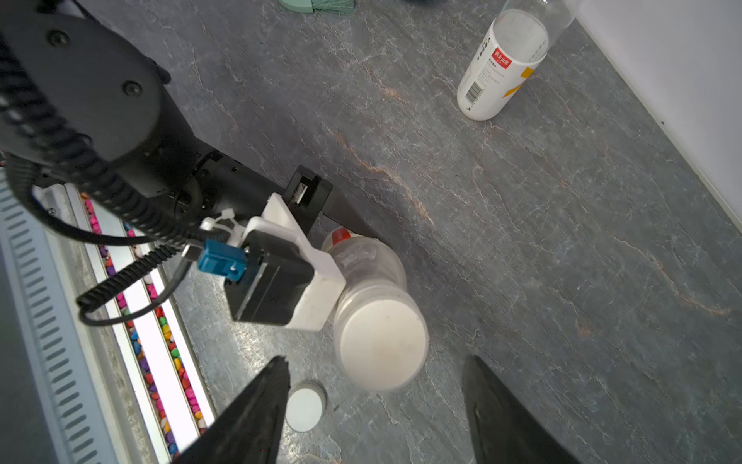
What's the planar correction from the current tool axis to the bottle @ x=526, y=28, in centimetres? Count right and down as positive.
+14.6, -13.5
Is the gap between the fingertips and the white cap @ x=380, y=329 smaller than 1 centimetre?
no
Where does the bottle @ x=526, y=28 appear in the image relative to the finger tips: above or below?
above
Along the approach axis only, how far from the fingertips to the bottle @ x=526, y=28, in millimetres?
243
